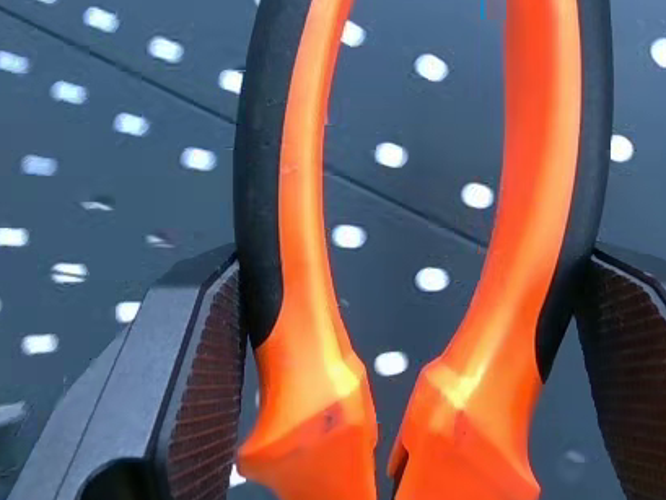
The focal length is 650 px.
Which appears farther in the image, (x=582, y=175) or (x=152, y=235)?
(x=152, y=235)

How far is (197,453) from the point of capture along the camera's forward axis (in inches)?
2.80

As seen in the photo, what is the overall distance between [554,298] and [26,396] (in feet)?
0.509

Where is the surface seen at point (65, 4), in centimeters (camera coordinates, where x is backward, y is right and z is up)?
(-18.2, -7.8, 7.2)

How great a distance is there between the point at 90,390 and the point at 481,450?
0.047 meters

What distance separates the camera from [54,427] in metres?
0.065

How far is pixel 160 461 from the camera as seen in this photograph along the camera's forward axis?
6.2cm

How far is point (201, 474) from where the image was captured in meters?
0.073

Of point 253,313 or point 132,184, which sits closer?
point 253,313

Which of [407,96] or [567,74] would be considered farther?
[407,96]

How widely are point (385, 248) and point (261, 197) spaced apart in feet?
0.273

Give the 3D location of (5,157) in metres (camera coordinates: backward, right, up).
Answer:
(-0.184, -0.094, 0.027)

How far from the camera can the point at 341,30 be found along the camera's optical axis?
8.7 centimetres

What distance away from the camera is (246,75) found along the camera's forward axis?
8.7 centimetres

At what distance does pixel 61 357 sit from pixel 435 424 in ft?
0.438

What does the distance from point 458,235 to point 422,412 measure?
0.283 feet

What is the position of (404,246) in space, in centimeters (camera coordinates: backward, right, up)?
(-16.6, 1.8, 0.1)

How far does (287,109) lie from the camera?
0.281 ft

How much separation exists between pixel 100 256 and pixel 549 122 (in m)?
0.136

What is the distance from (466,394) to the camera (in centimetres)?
8.1

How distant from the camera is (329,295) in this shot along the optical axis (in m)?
0.089
